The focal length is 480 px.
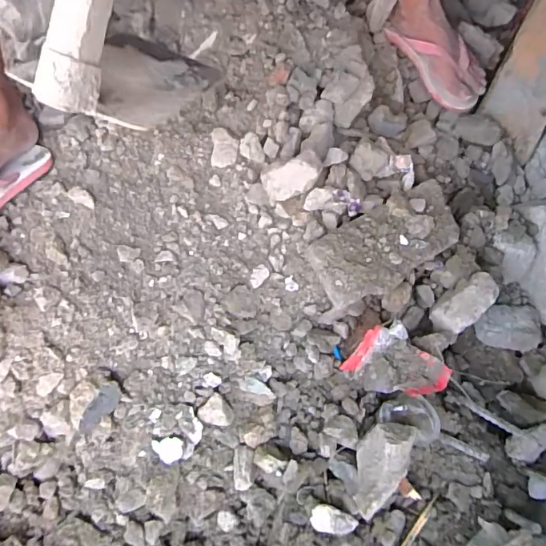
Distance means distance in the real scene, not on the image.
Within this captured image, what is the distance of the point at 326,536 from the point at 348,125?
580mm

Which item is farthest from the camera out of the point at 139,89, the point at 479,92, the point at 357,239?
the point at 479,92

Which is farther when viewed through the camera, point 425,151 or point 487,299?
point 425,151

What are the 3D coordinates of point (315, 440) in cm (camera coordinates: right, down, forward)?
(5.9, 23.2, 65.9)

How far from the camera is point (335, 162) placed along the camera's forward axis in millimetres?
669

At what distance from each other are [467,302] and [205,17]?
1.980 feet

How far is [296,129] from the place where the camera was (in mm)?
717

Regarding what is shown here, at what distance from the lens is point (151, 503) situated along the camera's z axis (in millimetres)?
598

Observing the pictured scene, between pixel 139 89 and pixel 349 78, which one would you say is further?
pixel 349 78

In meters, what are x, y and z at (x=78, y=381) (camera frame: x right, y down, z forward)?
(-0.259, 0.145, 0.636)

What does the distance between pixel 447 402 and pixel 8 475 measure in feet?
2.01

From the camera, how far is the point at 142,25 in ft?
2.65

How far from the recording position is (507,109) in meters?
0.82

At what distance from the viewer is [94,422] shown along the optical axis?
621 mm

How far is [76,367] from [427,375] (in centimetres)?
46.8

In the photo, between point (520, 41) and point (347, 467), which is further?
point (520, 41)

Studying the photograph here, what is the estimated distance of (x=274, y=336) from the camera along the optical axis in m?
0.70

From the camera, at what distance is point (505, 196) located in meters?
0.80

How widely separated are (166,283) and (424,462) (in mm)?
440

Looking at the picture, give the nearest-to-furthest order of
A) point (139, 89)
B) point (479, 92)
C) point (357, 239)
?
point (139, 89)
point (357, 239)
point (479, 92)

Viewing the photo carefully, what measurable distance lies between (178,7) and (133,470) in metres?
0.72

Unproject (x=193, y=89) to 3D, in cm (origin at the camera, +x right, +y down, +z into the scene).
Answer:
(-10.4, -24.1, 62.5)

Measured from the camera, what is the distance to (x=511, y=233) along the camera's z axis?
0.71 metres
